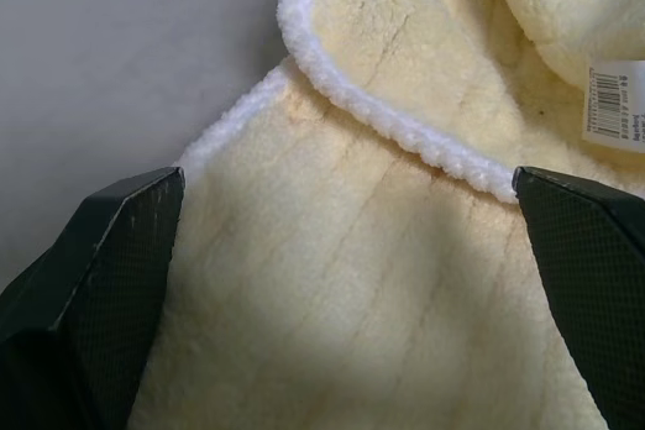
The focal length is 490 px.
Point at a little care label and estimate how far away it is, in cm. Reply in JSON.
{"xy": [644, 106], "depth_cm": 12.7}
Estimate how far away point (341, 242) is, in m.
0.11
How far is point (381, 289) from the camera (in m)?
0.10
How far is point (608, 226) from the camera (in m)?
0.07
